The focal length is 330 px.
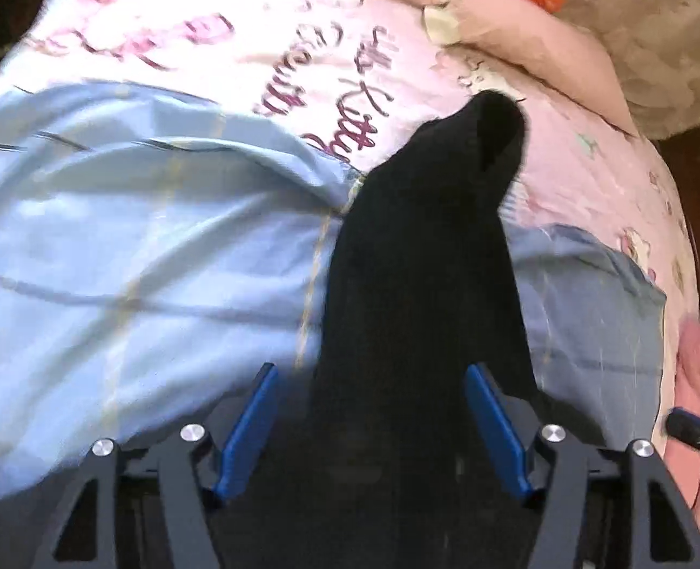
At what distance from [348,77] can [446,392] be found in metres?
0.357

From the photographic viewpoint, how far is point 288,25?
0.336 metres

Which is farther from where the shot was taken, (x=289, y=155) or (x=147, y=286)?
(x=289, y=155)

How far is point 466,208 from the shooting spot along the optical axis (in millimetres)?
284

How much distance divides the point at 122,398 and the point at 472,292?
1.008ft

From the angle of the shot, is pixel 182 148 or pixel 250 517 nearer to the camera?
pixel 250 517

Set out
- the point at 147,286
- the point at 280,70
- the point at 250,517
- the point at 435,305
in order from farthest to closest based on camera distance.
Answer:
the point at 280,70
the point at 435,305
the point at 147,286
the point at 250,517

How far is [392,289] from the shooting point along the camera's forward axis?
0.269 meters

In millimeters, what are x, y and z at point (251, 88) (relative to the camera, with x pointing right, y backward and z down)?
(-106, -294, -204)

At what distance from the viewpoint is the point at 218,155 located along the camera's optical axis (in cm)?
26.0

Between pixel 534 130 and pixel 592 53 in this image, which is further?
pixel 592 53

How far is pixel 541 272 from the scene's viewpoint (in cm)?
38.1

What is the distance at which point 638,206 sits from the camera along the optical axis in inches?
21.39

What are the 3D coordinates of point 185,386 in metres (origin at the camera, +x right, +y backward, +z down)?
(-0.123, -0.217, 0.075)

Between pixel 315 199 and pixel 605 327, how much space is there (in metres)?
0.466

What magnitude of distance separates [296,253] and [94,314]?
0.181 m

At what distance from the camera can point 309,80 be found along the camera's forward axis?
0.323m

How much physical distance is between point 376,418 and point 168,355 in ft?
0.545

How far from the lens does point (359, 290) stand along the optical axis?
0.884ft

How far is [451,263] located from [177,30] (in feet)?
1.418

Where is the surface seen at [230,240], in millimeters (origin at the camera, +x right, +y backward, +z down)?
(-98, -258, -36)

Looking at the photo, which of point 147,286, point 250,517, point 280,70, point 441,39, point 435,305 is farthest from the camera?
point 441,39

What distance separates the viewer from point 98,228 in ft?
0.723
